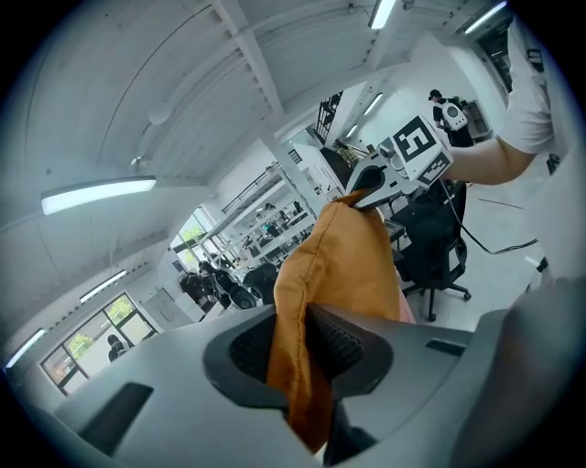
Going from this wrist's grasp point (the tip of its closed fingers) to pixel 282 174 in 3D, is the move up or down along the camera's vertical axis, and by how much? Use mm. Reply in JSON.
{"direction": "up", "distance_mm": 884}

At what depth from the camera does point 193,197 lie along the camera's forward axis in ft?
8.557

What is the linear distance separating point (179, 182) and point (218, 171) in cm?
77.0

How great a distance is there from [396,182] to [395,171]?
20mm

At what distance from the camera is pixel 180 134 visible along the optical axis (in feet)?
3.865

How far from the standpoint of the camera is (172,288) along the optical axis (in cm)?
357.2

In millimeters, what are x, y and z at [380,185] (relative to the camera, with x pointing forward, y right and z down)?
(213, 154, -88)

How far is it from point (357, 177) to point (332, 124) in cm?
604.4

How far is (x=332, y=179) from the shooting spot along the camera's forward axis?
3.938 metres

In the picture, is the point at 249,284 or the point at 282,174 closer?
the point at 249,284

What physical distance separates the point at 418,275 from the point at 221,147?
3051mm

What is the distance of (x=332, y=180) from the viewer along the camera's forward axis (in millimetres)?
3981

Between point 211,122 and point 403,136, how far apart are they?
2.165m

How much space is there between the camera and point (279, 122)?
201.4cm

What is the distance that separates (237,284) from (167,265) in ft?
13.457

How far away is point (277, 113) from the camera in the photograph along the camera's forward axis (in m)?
1.844

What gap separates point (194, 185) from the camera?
2.150 meters

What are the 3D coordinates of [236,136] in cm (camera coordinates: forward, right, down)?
(197.7, -96.3, -168.7)

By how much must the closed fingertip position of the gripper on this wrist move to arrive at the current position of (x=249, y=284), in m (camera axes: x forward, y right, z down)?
(0.850, -0.328, 0.314)

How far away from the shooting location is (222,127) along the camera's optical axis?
1578mm

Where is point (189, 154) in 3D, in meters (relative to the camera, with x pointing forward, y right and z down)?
(1.595, -1.540, -1.191)
